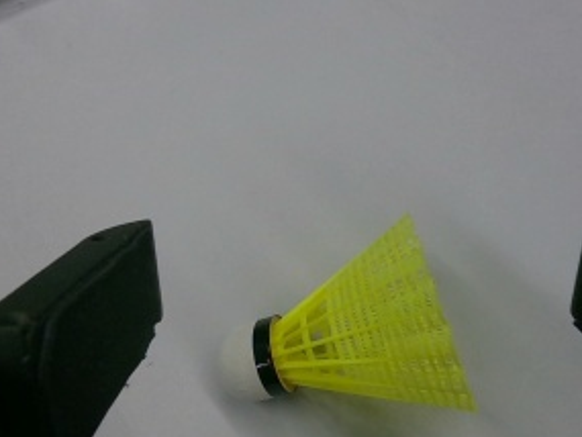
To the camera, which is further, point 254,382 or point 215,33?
point 215,33

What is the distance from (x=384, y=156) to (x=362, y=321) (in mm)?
107

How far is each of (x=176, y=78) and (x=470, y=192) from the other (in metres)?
0.167

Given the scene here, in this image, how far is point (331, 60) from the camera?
24.6cm

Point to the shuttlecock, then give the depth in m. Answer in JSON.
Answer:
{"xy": [366, 327], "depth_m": 0.124}

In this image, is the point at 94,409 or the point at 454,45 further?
the point at 454,45

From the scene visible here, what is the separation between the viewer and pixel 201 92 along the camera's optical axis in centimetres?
24.1

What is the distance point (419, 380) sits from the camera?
4.69 inches

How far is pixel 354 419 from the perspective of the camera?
6.13 inches

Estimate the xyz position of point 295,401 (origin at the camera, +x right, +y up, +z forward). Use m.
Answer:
(0.002, -0.066, 0.161)

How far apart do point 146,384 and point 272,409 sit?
48 millimetres

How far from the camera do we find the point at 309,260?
18.8cm

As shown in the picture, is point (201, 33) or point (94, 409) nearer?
point (94, 409)

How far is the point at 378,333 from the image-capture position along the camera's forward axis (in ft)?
0.398

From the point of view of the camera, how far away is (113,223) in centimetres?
20.5

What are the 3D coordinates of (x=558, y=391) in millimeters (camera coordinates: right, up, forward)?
(97, -63, 154)

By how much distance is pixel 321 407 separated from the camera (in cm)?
15.9
